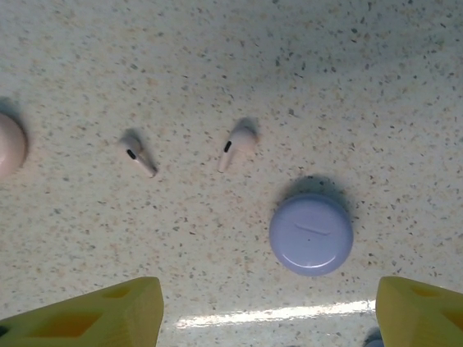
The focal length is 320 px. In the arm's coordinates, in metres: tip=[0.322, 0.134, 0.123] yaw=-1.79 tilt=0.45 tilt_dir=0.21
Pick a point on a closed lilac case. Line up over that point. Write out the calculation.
Closed lilac case: pixel (311, 234)
Where the gripper would land: (299, 225)
Offset right in the picture ≈ 0.007 m
Offset up in the picture ≈ -0.005 m
Picture right, in the arm's axes = (cos(yaw), sin(yaw)) = (cos(-1.79), sin(-1.79)) = (-0.217, -0.976)
Picture up, in the arm's axes = (-sin(yaw), cos(yaw)) = (0.976, -0.217)
Move = offset right × picture right + offset up × picture up = 0.007 × (-0.217, -0.976) + (-0.005) × (0.976, -0.217) = (-0.006, -0.006) m
New position = tip + move = (0.322, 0.134) + (-0.006, -0.006) = (0.316, 0.128) m
Length of the move = √((-0.006)² + (-0.006)²) = 0.008 m
Lined up before the move (within 0.02 m)? 0.008 < 0.02, so yes
